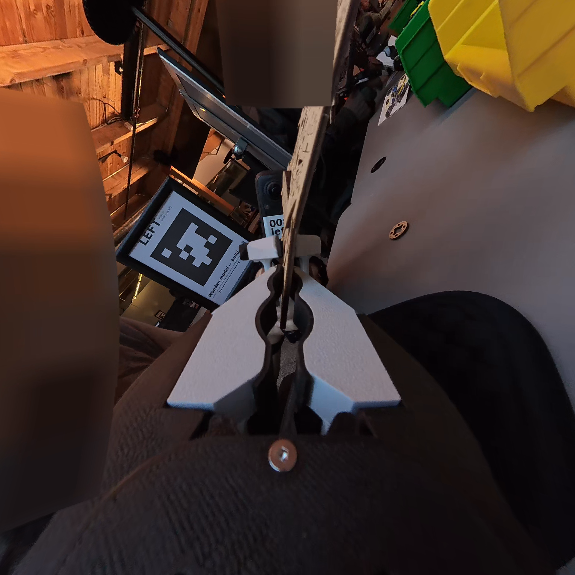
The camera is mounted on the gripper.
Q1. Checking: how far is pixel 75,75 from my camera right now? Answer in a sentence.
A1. It's 2.959 m away.

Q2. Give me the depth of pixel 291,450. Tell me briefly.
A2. Looks like 0.052 m.

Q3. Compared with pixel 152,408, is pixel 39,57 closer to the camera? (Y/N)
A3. N

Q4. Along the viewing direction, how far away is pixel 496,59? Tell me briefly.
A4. Somewhere near 0.180 m.

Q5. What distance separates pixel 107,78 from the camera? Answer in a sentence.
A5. The depth is 3.399 m.

